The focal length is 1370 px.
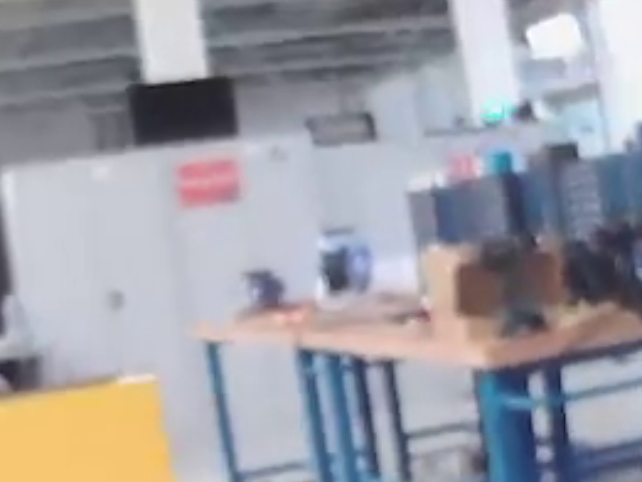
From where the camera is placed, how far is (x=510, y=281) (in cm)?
345.2

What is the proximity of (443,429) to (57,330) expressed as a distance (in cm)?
202.6

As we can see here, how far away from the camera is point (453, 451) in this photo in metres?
6.143

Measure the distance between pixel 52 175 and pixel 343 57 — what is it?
6.829 feet

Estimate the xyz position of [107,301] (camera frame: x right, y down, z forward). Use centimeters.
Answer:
(-109.3, 30.7, 691.2)

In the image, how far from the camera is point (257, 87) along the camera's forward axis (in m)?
7.997

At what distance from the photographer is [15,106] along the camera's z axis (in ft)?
25.973

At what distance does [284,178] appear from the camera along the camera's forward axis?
7.245 m

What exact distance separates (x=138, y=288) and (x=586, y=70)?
2882 millimetres

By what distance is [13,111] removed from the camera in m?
7.908

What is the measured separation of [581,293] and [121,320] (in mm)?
3743

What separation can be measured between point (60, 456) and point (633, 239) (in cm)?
174.3

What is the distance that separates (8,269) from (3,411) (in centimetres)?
305.3

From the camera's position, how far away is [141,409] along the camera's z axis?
3.893 meters

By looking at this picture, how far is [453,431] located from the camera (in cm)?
634.1

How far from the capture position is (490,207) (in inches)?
152.65

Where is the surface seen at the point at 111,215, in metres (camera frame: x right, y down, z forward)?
(-1.076, -0.135, 6.971)

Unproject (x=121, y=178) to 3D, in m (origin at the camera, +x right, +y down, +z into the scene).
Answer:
(-1.030, -0.327, 7.010)
